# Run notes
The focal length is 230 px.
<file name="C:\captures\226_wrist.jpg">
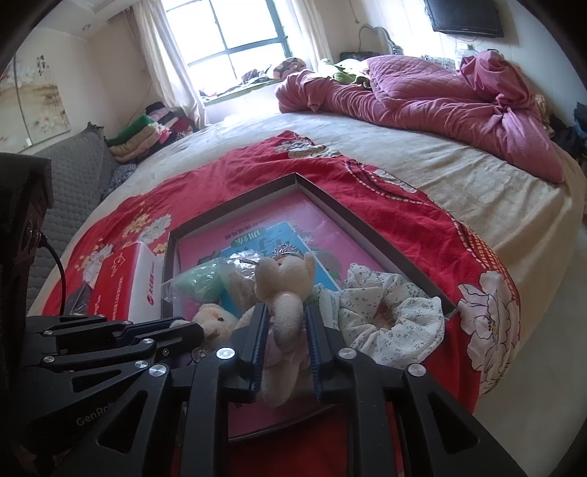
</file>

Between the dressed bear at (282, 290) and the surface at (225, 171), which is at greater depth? the surface at (225, 171)
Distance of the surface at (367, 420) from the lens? 46 millimetres
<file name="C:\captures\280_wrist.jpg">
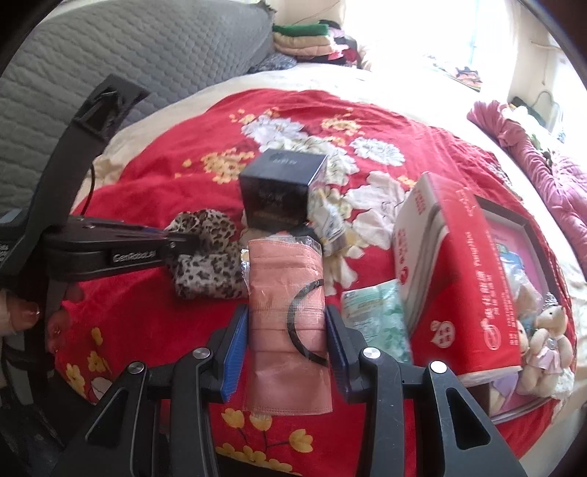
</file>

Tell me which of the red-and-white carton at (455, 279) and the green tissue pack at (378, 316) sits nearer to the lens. the red-and-white carton
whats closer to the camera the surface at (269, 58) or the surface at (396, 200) the surface at (396, 200)
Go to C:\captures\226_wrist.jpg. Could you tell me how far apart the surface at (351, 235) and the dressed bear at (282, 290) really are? 137 millimetres
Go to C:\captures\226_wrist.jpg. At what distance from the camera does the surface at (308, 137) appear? 606 millimetres
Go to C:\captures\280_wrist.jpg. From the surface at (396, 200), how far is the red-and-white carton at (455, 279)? 186 millimetres
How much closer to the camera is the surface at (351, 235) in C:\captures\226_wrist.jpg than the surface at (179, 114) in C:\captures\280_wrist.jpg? 264 millimetres
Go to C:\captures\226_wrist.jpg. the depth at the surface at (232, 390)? 64 millimetres
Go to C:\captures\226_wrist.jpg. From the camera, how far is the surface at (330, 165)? 372 millimetres
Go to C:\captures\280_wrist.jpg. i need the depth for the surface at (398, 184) 292 millimetres
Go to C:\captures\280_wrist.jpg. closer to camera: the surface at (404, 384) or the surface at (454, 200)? the surface at (404, 384)
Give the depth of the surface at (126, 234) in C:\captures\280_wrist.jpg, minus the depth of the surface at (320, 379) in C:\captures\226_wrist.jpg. 34 millimetres
